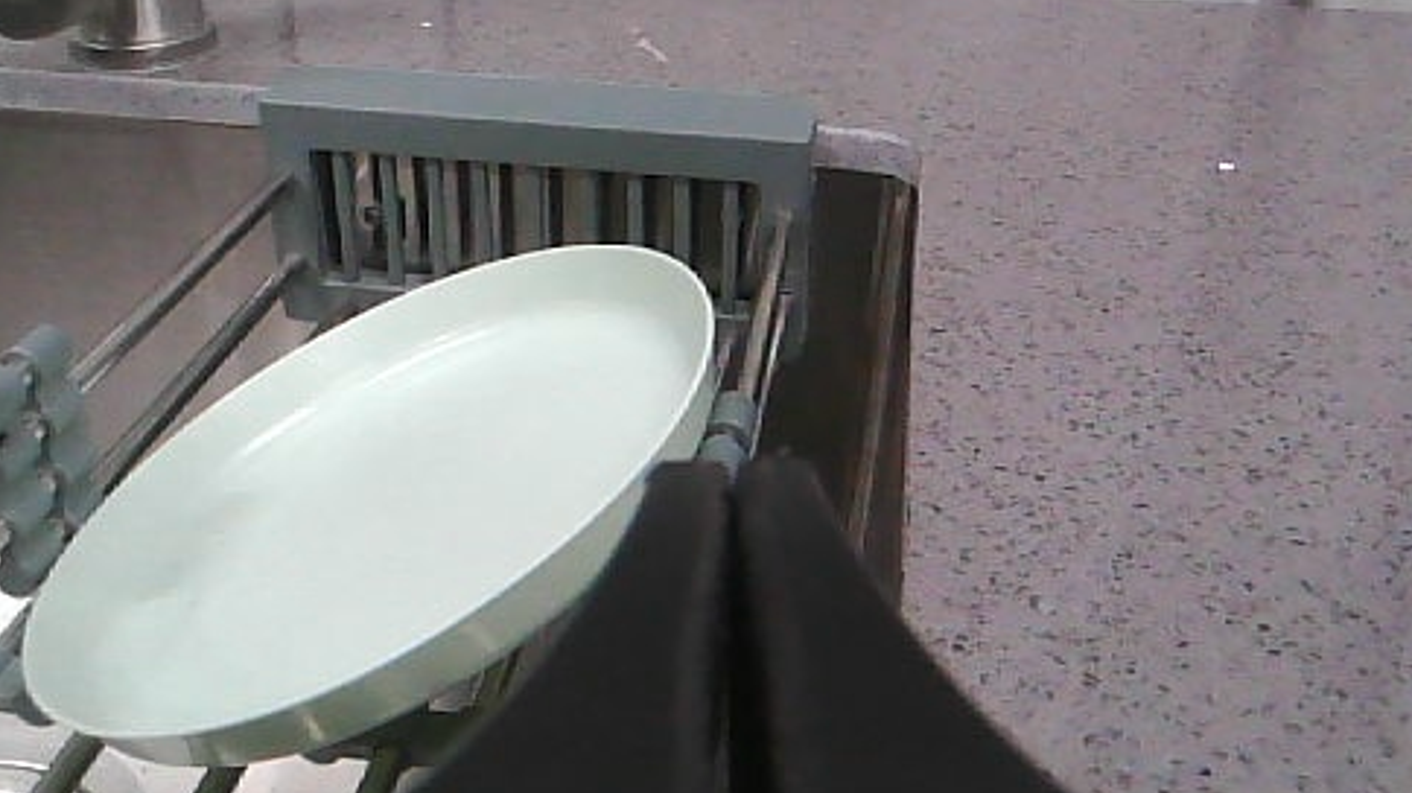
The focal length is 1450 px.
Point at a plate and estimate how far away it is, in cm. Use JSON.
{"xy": [366, 526], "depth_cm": 37.7}
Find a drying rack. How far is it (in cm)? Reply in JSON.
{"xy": [409, 176], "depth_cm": 50.9}
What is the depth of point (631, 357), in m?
0.393
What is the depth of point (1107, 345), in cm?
36.7
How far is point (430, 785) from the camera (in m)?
0.072
